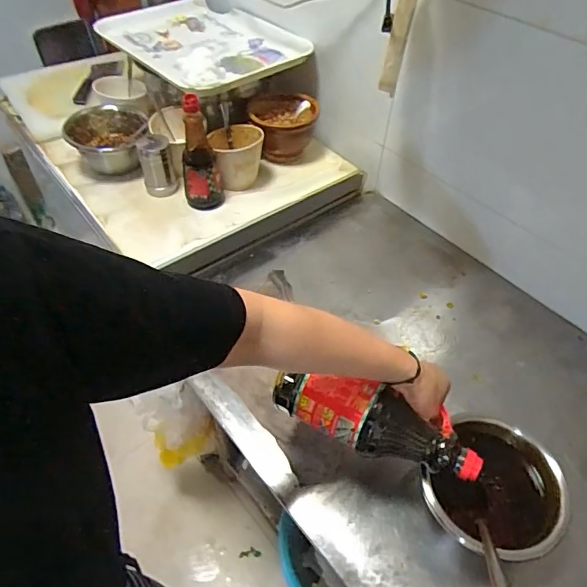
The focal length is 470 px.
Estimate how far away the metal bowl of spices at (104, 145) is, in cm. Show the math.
Edges: (61, 131), (148, 131)
Physical size ≈ 18.1 cm
Size in pixels = 148 - 61 = 87 px
Distance from the camera = focal length × physical size / size in pixels = 470 × 18.1 / 87 = 97.8 cm
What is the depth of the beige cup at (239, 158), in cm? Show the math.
Edges: (237, 124), (237, 192)
Physical size ≈ 13.8 cm
Size in pixels = 192 - 124 = 68 px
Distance from the camera = focal length × physical size / size in pixels = 470 × 13.8 / 68 = 95.4 cm
